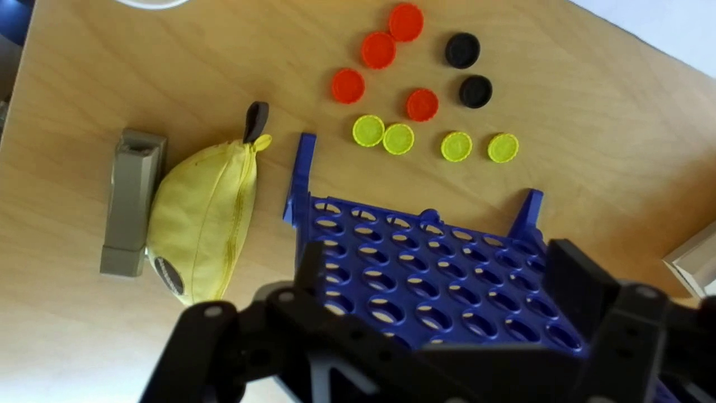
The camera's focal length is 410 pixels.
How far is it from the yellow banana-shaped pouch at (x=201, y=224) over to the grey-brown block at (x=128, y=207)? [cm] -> 6.7 cm
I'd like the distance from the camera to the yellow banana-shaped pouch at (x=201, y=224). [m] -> 0.396 m
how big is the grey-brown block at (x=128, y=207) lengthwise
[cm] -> 14.0 cm
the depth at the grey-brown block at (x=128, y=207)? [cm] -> 38.5 cm
